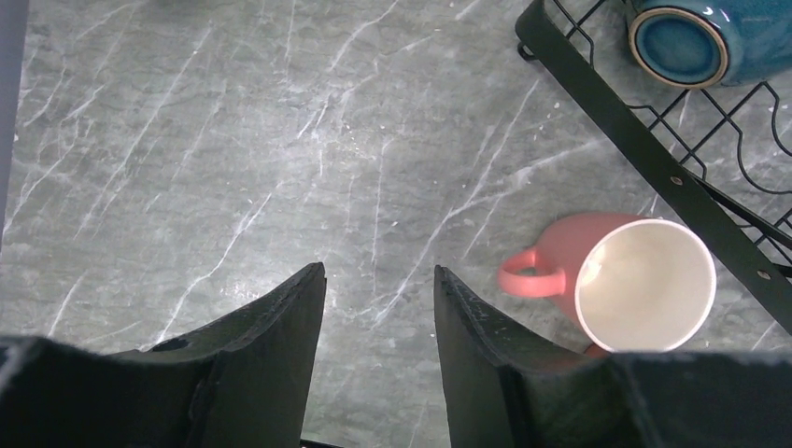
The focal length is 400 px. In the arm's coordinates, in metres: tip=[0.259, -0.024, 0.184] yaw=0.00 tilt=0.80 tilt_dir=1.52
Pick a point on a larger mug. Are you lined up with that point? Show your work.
Larger mug: pixel (705, 42)
Going straight down, the gripper lands at: (376, 229)
Gap right in the picture ~ 0.182 m
Gap up in the picture ~ 0.115 m
Picture right, in the arm's axes = (cos(yaw), sin(yaw)) = (cos(0.00), sin(0.00)) = (1.000, 0.000)
Picture up, in the arm's axes = (-sin(yaw), cos(yaw)) = (0.000, 1.000)
Move = gap right * picture right + gap up * picture up = 0.182 * (1.000, 0.000) + 0.115 * (0.000, 1.000) = (0.182, 0.115) m
New position = tip + move = (0.259, -0.024) + (0.182, 0.115) = (0.441, 0.091) m
Distance to move = sqrt(0.182**2 + 0.115**2) = 0.215 m
Lined up (within 0.02 m)? 0.215 >= 0.02, so no
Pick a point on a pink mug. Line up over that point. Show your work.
Pink mug: pixel (622, 265)
Going straight down, the gripper lands at: (376, 229)
Gap right in the picture ~ 0.189 m
Gap up in the picture ~ -0.024 m
Picture right, in the arm's axes = (cos(yaw), sin(yaw)) = (cos(0.00), sin(0.00)) = (1.000, 0.000)
Picture up, in the arm's axes = (-sin(yaw), cos(yaw)) = (0.000, 1.000)
Move = gap right * picture right + gap up * picture up = 0.189 * (1.000, 0.000) + (-0.024) * (0.000, 1.000) = (0.189, -0.024) m
New position = tip + move = (0.259, -0.024) + (0.189, -0.024) = (0.448, -0.048) m
Distance to move = sqrt(0.189**2 + (-0.024)**2) = 0.191 m
Lined up to begin with (within 0.02 m)? 0.191 >= 0.02, so no
